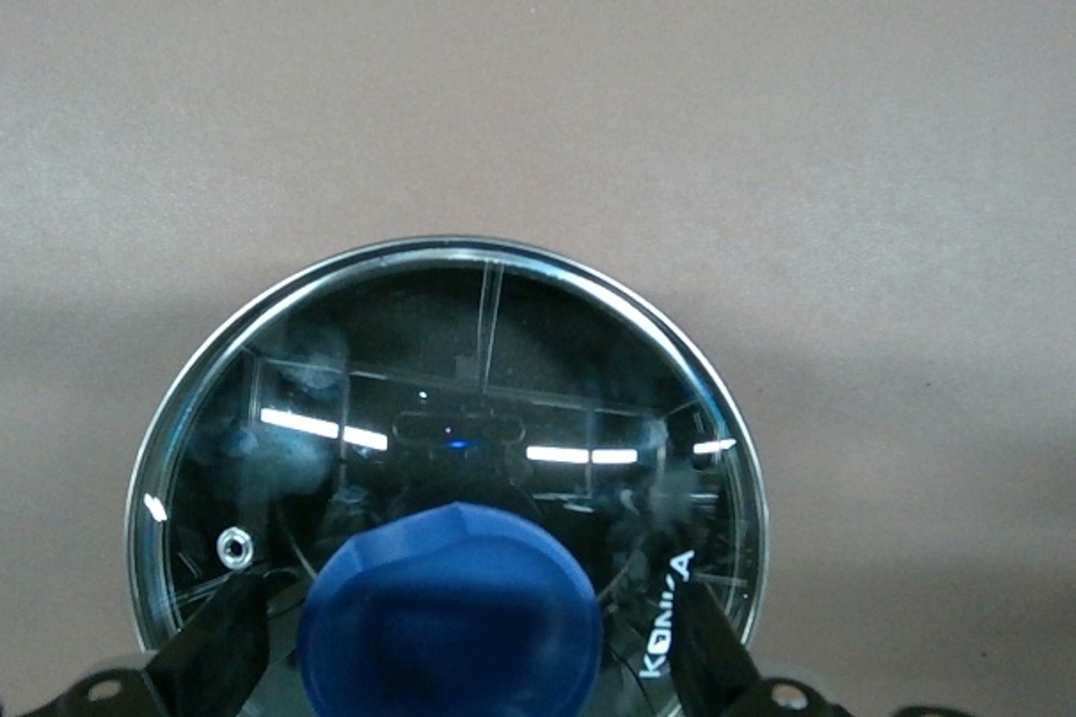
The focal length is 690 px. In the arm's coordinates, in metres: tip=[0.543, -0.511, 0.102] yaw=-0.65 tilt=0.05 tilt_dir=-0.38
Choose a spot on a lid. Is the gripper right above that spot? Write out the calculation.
Lid: at (414, 377)
Going straight down, the gripper lands at: (470, 619)
Error right in the picture ≈ -0.014 m
Error up in the picture ≈ 0.056 m
Picture right, in the arm's axes = (cos(yaw), sin(yaw)) = (cos(-0.65), sin(-0.65)) = (0.796, -0.605)
Picture up, in the arm's axes = (-sin(yaw), cos(yaw)) = (0.605, 0.796)
Move = error right · picture right + error up · picture up = -0.014 · (0.796, -0.605) + 0.056 · (0.605, 0.796) = (0.023, 0.053) m
New position = tip + move = (0.543, -0.511) + (0.023, 0.053) = (0.566, -0.458) m
Distance to move = √(0.023² + 0.053²) = 0.058 m
Lined up (within 0.02 m)? 0.058 ≥ 0.02, so no
